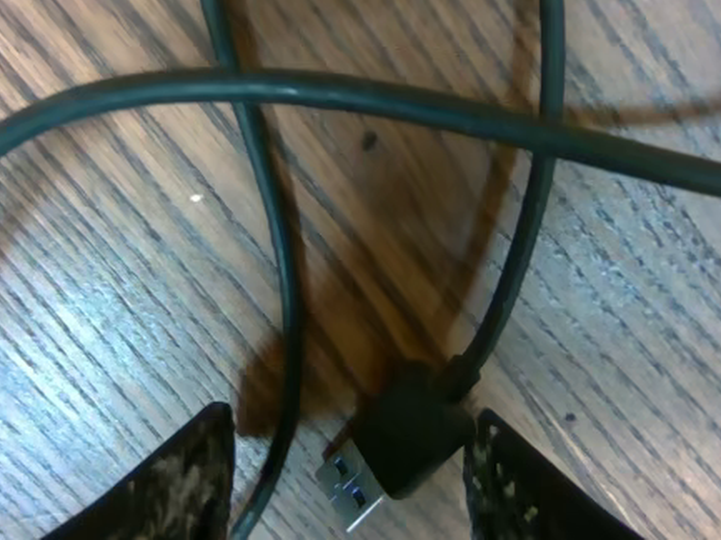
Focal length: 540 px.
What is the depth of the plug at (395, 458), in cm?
8.5
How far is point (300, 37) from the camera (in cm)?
8.6
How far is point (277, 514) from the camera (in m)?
0.105
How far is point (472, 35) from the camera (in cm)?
8.5
